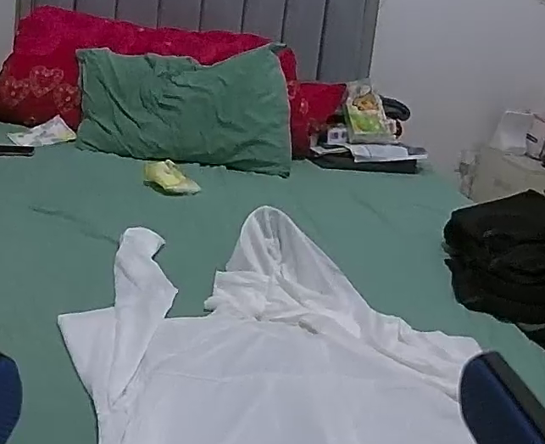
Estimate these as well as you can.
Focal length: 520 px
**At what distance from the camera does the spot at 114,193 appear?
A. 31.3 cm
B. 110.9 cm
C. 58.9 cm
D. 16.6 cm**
B

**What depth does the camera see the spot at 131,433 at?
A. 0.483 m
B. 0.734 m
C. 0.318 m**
A

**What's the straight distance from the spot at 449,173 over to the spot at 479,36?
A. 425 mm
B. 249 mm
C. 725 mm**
C

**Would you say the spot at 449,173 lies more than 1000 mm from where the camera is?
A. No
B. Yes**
B

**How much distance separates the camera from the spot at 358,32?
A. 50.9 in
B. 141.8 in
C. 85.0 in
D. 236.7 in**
C

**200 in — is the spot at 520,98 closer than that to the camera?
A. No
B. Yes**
B

